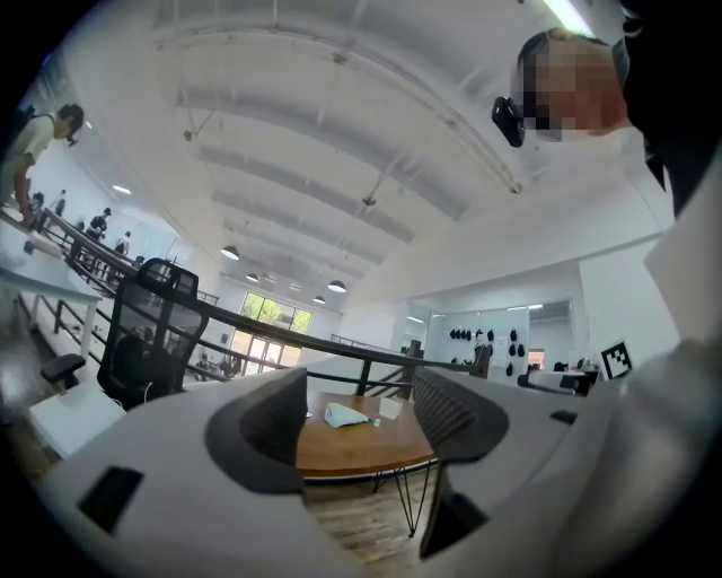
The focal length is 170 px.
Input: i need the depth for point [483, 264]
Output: 88.5 in
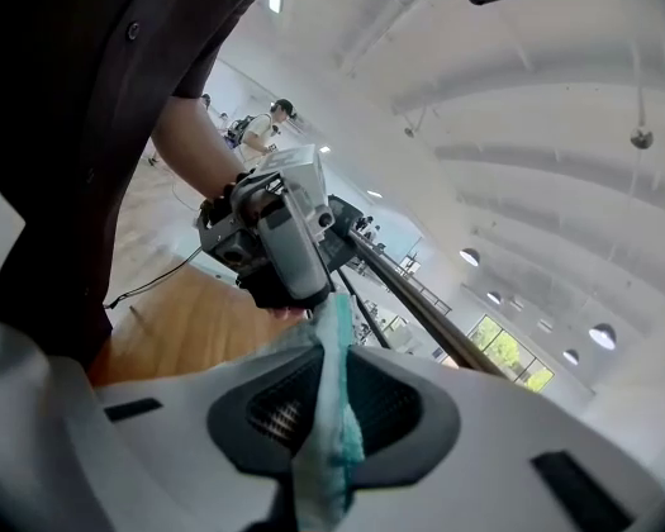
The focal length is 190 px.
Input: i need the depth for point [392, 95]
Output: 111.8 in
